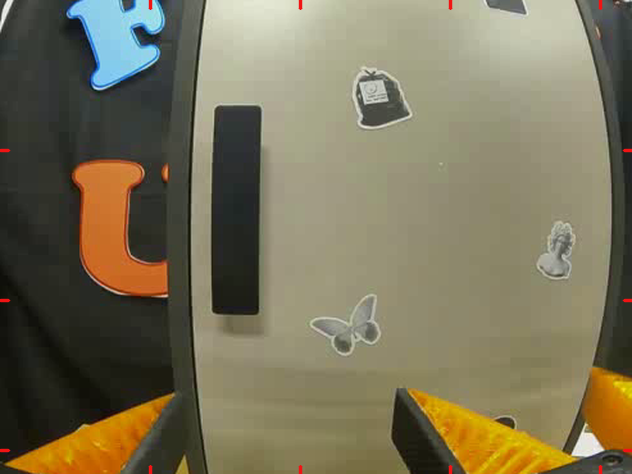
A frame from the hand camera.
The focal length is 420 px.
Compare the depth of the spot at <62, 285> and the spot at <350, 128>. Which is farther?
the spot at <62, 285>
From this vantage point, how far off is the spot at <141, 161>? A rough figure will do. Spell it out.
twenty-nine inches
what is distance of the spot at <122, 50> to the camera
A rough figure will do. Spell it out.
twenty-nine inches
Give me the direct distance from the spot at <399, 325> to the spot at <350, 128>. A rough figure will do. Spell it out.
seven inches
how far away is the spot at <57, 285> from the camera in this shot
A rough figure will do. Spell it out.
twenty-eight inches
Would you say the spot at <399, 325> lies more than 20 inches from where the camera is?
no
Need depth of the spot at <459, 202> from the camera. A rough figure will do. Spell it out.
eleven inches
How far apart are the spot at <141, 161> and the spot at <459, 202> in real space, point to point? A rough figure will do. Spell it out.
twenty-five inches
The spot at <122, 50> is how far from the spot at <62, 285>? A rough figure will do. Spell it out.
twenty-three inches
